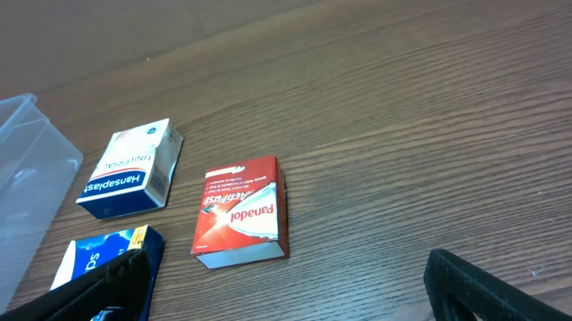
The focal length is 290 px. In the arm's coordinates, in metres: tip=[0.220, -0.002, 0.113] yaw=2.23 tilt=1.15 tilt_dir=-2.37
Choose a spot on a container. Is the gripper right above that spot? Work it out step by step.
Container: at (40, 157)
Going straight down, the gripper lands: below the image
Gap right in the image: about -0.308 m
Gap up in the image: about 0.178 m
Image right, in the arm's axes = (cos(yaw), sin(yaw)) = (cos(2.23), sin(2.23)) = (-0.612, 0.790)
Image up, in the arm's axes = (-sin(yaw), cos(yaw)) = (-0.790, -0.612)
Move = gap right * image right + gap up * image up = -0.308 * (-0.612, 0.790) + 0.178 * (-0.790, -0.612) = (0.048, -0.352) m
Target = tip + move = (0.220, -0.002) + (0.048, -0.352) = (0.268, -0.354) m
Distance to move = sqrt(0.048^2 + (-0.352)^2) = 0.355 m
Lined up (within 0.02 m)? 0.355 >= 0.02, so no
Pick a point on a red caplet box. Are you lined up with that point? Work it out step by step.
Red caplet box: at (241, 232)
Going straight down, the gripper lands: below the image
Gap right in the image: about -0.057 m
Gap up in the image: about 0.065 m
Image right, in the arm's axes = (cos(yaw), sin(yaw)) = (cos(2.23), sin(2.23)) = (-0.612, 0.790)
Image up, in the arm's axes = (-sin(yaw), cos(yaw)) = (-0.790, -0.612)
Move = gap right * image right + gap up * image up = -0.057 * (-0.612, 0.790) + 0.065 * (-0.790, -0.612) = (-0.016, -0.085) m
Target = tip + move = (0.220, -0.002) + (-0.016, -0.085) = (0.204, -0.087) m
Distance to move = sqrt((-0.016)^2 + (-0.085)^2) = 0.086 m
Lined up (within 0.02 m)? 0.086 >= 0.02, so no
